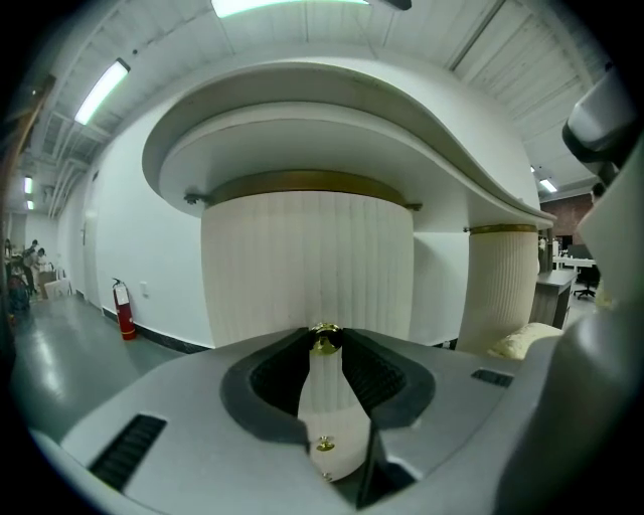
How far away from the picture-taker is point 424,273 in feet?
2.21

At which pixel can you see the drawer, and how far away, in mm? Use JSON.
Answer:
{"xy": [301, 263], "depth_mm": 120}

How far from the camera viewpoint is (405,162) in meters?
0.12

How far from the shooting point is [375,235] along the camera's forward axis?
0.426 feet

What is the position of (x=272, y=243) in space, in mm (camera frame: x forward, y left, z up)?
(118, 42, 10)

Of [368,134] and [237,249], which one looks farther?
[237,249]

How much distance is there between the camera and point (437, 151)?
105 millimetres

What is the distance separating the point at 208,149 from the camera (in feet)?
0.32

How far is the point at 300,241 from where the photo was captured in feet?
0.39

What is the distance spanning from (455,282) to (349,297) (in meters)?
0.90

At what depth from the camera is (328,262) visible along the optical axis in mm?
122

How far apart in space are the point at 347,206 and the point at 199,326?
1.03 meters

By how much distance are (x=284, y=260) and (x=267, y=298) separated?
0.04 meters

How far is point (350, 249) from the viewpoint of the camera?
0.409ft

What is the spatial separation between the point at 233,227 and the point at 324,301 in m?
0.10

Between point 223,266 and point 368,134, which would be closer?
point 368,134

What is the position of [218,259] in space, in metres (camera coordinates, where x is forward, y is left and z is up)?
(0.126, 0.098, -0.003)

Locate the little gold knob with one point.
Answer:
(323, 335)
